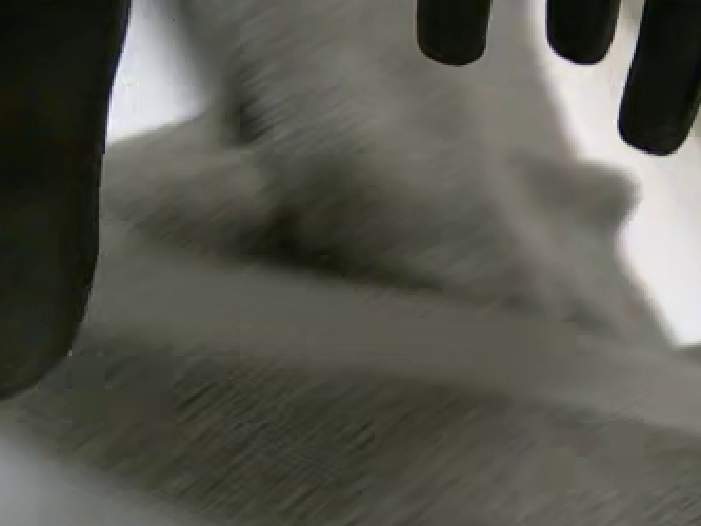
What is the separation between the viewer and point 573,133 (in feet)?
1.582

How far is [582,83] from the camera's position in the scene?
54.8 cm

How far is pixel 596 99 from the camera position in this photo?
54.8cm

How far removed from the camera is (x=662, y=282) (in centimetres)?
45.2
